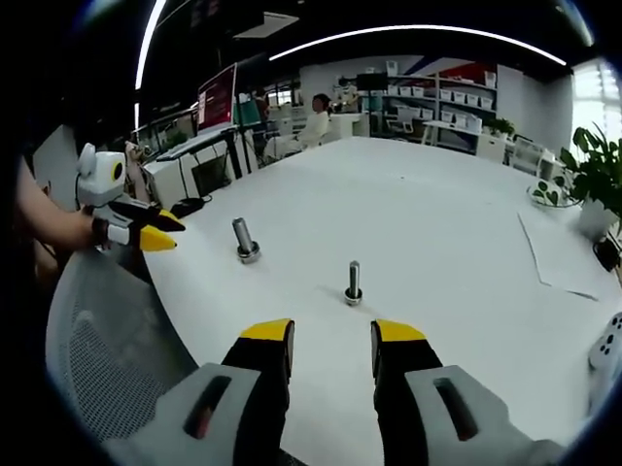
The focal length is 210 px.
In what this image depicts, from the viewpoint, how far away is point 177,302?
232 millimetres

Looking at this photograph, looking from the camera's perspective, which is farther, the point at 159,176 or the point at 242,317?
the point at 159,176

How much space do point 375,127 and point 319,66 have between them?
269.3 cm

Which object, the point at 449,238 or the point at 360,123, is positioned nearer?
the point at 449,238

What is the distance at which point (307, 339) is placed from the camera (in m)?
0.191

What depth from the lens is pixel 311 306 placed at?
0.742ft

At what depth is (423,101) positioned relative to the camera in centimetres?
382.6

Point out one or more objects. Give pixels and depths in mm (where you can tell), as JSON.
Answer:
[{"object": "person", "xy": [316, 116]}, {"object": "thin stud", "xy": [354, 282], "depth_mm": 204}, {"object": "paper sheet", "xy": [559, 263]}, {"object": "thick stud", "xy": [245, 240], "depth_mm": 282}]

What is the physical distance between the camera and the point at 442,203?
398 millimetres

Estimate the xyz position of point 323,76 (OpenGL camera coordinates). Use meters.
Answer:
(-0.033, 4.371, -4.576)

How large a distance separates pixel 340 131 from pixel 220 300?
360.1 centimetres

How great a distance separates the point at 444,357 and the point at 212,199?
2.077 feet

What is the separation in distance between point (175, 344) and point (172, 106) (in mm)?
6261

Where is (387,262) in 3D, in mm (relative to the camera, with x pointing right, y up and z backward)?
(87, -43, -273)

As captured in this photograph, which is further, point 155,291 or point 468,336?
point 155,291

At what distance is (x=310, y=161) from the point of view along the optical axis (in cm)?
72.7

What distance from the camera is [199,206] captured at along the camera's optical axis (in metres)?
0.486

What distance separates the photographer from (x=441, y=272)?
0.799ft
